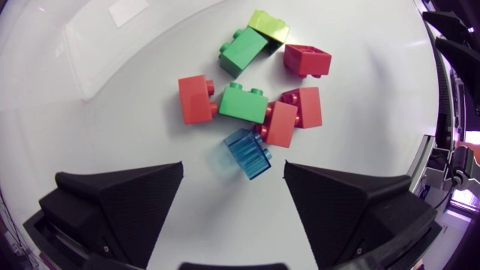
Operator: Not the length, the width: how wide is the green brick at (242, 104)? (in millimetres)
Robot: 19mm
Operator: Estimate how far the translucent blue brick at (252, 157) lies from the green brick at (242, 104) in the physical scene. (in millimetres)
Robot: 38mm
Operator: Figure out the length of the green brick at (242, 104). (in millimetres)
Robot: 31mm
